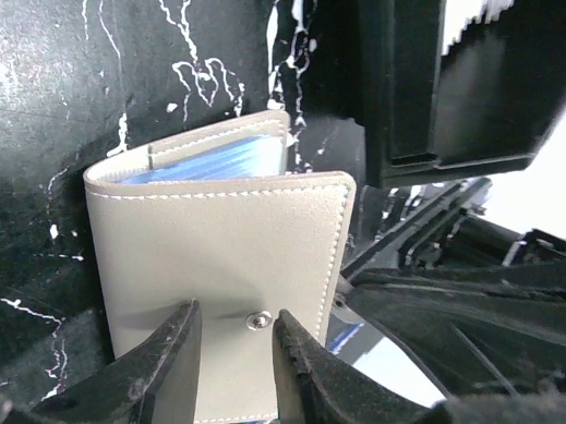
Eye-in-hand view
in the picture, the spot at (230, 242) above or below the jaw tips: above
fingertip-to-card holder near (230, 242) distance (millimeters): 26
